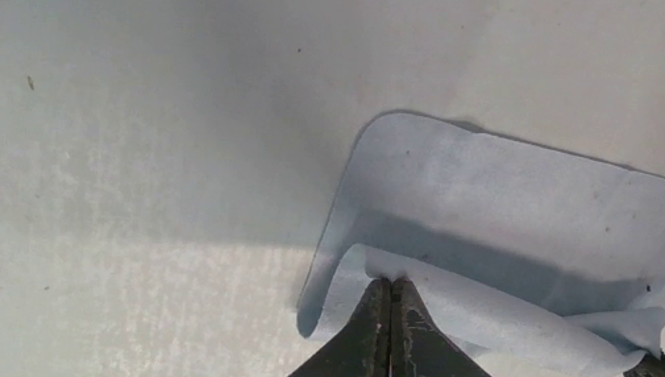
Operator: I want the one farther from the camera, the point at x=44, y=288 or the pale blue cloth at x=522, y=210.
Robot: The pale blue cloth at x=522, y=210.
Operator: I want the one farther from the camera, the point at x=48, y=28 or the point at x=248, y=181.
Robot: The point at x=248, y=181.
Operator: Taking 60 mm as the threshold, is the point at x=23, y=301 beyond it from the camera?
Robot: Yep.
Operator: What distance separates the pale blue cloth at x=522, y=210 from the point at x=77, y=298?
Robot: 123 mm.
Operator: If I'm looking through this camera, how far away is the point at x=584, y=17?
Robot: 137 mm.
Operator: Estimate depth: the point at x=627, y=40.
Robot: 143 mm.
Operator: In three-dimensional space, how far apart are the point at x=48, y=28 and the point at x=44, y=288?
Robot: 62 mm.
